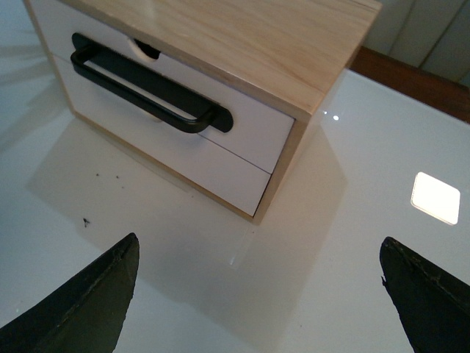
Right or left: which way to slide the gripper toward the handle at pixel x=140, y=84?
left
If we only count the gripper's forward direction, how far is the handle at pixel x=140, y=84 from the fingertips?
roughly 0.236 m
